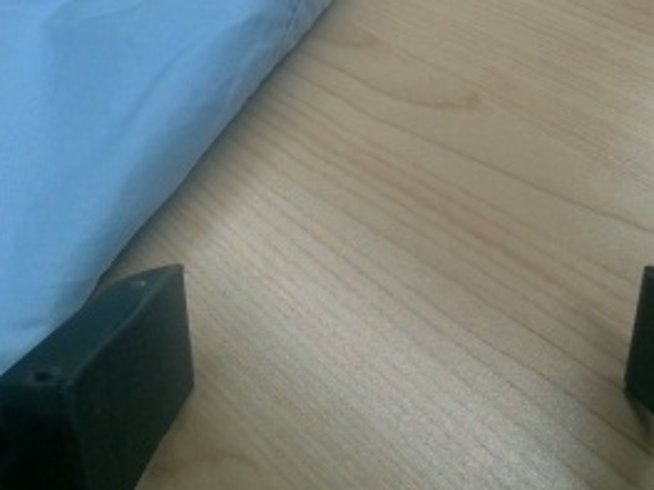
How far is the surface at 130,319 to the surface at 389,279?
A) 5.4 cm B) 8.1 cm
Answer:
A
If I'm looking through this camera, how far away is the surface at 334,98?
A) 13.6 cm B) 9.0 cm C) 6.0 cm
Answer:
A
Determine whether the surface at 98,486 is located at a distance greater than 10 cm from the camera.
A) Yes B) No
Answer:
B
Which is nearest the camera out of the surface at 515,434 and the surface at 130,319?
A) the surface at 515,434 B) the surface at 130,319
Answer:
B
So how far away from us is the surface at 610,113 in this picture?
A) 4.7 cm B) 12.9 cm C) 21.4 cm D) 7.8 cm
Answer:
B
